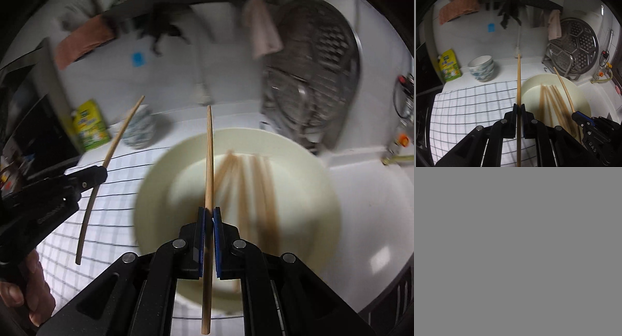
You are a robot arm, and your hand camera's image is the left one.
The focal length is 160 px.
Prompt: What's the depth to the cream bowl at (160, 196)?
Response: Around 0.273 m.

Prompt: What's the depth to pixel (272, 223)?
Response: Around 0.216 m.

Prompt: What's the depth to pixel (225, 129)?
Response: Around 0.291 m.

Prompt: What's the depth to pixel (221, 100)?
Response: Around 0.459 m.

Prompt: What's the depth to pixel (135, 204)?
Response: Around 0.205 m.

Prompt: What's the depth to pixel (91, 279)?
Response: Around 0.192 m.

